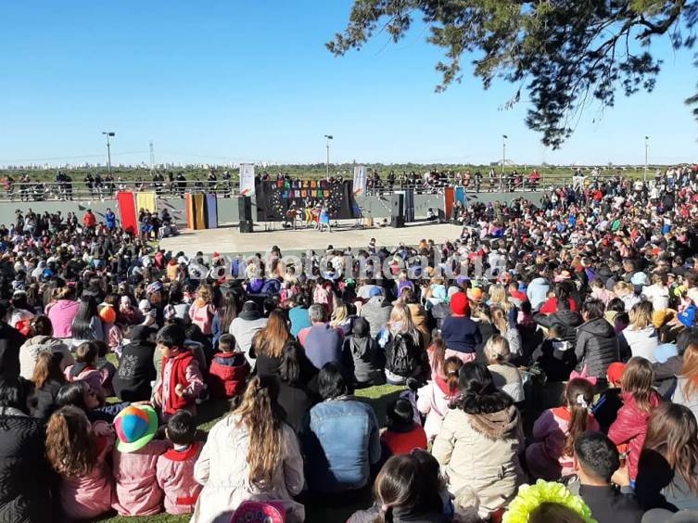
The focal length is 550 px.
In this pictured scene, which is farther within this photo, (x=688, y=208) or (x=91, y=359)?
(x=688, y=208)

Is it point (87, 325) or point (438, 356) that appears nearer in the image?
point (438, 356)

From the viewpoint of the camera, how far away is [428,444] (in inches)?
184

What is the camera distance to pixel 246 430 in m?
3.15

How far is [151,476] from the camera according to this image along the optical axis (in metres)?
3.85

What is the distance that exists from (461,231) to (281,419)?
2273 centimetres

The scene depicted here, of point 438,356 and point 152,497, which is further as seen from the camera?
point 438,356

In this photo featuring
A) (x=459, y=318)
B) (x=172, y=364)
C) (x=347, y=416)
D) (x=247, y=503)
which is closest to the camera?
(x=247, y=503)

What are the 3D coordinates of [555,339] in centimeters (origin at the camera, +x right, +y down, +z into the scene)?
(232, 88, 614)

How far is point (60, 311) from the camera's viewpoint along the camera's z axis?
7078 mm

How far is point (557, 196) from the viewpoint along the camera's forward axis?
28016 millimetres

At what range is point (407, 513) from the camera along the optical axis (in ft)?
7.71

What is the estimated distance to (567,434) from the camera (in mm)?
3682

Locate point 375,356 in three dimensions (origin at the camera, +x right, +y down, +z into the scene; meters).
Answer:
(0.30, 1.05, 6.04)

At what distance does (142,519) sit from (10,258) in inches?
452

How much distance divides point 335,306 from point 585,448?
587 centimetres

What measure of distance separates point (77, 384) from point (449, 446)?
2629 millimetres

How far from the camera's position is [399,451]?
3918 millimetres

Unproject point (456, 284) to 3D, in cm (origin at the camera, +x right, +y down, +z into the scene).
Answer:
(180, 38, 917)

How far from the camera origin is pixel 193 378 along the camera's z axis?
4871mm

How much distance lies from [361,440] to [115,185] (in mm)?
28765

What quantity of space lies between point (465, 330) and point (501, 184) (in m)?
28.0

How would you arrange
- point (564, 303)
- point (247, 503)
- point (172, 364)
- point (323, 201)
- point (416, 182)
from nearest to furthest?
point (247, 503)
point (172, 364)
point (564, 303)
point (323, 201)
point (416, 182)
